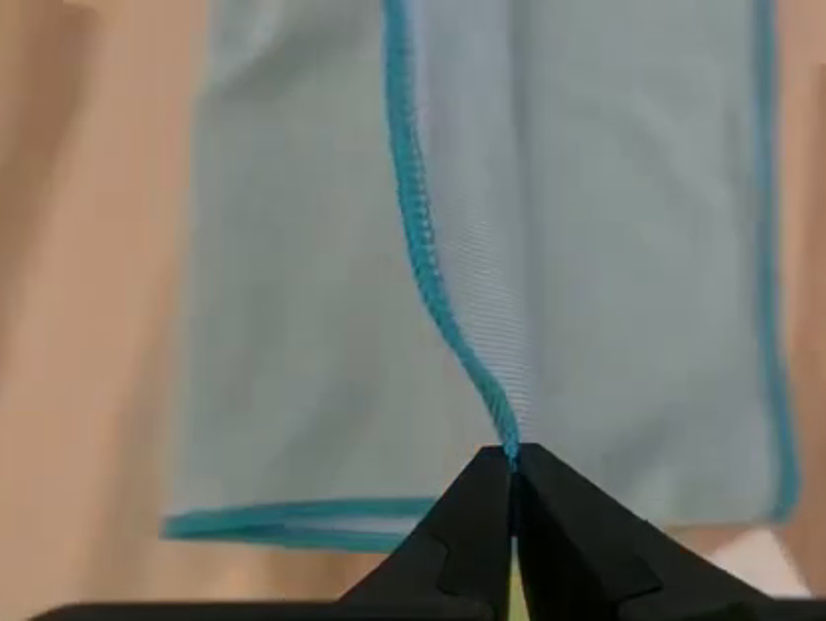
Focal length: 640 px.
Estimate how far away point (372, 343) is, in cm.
21.6
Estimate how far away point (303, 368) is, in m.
0.214
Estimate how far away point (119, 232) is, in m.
0.219
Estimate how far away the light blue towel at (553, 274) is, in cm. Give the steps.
Real span ≈ 20.3 cm
Endpoints: (190, 274), (773, 274)
Span in the image = 773 - 190 = 583 px
Depth = focal length · real span / span in the image = 640 · 20.3 / 583 = 22.3 cm
